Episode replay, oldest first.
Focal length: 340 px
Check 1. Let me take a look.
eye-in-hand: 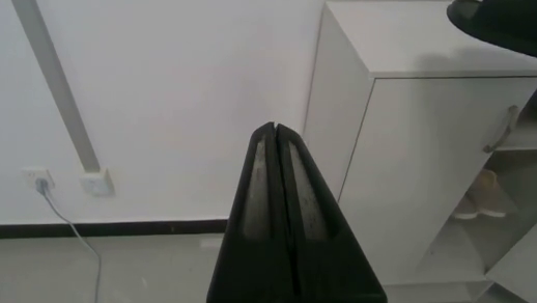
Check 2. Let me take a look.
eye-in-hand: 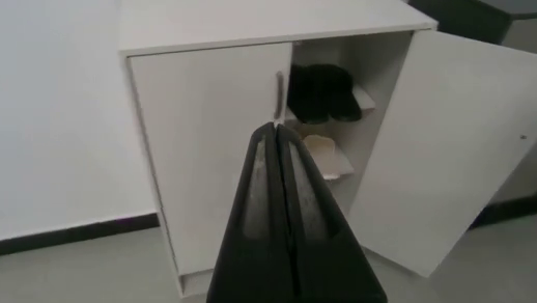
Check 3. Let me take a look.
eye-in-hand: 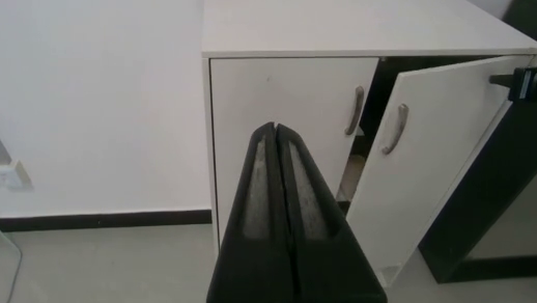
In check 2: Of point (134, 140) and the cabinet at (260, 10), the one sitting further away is point (134, 140).
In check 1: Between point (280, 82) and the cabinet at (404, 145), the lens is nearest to the cabinet at (404, 145).
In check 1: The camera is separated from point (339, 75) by 0.56 meters.
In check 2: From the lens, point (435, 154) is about 0.67 meters away.
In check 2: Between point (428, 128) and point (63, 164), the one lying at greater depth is point (63, 164).
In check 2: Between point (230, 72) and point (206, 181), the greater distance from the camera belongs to point (206, 181).
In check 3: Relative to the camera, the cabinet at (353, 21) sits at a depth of 0.53 meters.
